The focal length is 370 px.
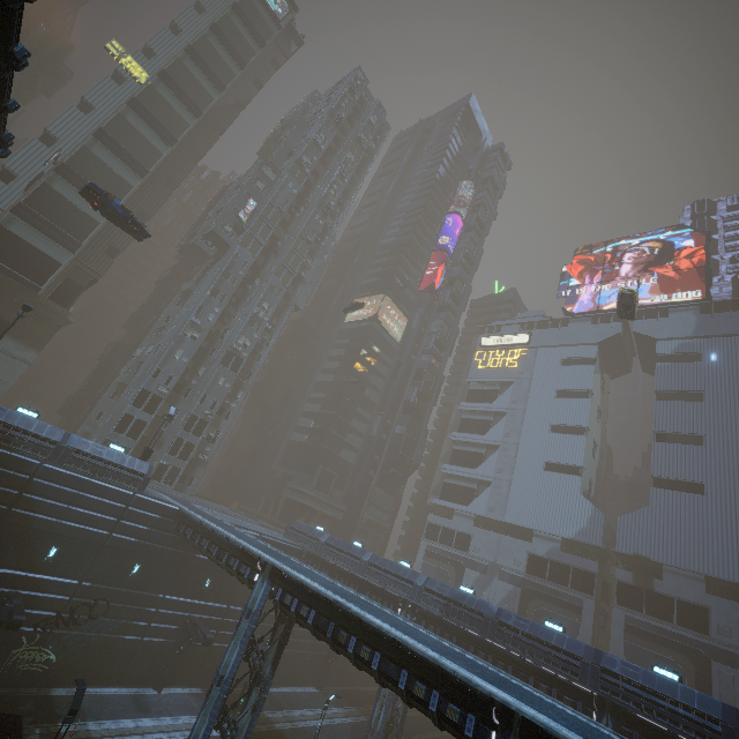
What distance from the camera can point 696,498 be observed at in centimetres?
4200

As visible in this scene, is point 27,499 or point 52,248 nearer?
point 27,499

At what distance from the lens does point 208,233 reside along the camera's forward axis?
160 ft

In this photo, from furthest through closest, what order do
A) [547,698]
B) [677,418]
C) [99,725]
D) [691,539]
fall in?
[677,418], [691,539], [99,725], [547,698]

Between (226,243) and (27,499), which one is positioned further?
(226,243)

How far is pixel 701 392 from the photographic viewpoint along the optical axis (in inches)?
1864

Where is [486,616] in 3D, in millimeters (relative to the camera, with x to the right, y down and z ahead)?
(8143, 17128, 25672)

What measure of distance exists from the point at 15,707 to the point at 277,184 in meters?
56.5

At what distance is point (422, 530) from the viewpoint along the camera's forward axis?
75000mm

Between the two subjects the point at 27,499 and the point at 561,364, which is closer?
the point at 27,499

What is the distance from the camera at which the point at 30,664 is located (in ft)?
75.2

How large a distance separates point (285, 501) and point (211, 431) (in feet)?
56.4

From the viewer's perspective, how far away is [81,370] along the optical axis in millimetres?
74875

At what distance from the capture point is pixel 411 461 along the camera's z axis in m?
66.2

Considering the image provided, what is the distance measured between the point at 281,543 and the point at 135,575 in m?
12.5

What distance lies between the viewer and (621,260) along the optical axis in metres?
64.2

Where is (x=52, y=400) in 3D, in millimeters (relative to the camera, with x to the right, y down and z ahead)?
(-61226, 5911, 71375)

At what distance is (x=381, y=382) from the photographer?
7062 cm

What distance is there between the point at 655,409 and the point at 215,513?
55269 millimetres

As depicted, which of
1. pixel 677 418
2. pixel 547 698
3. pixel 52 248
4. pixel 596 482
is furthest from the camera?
pixel 596 482

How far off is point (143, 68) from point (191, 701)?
66256 mm

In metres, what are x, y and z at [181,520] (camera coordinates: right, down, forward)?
(-14.88, 11.95, 29.30)

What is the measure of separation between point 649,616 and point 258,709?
41639 millimetres
